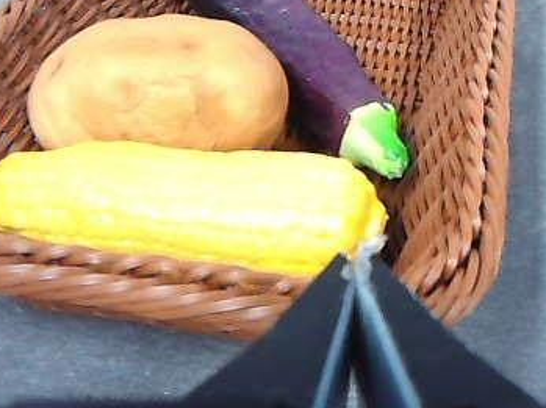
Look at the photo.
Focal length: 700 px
| the potato end-to-end length | 9 cm |
| distance camera to the dark purple eggplant | 28 cm |
| the yellow lumpy vegetable depth value | 21 cm |
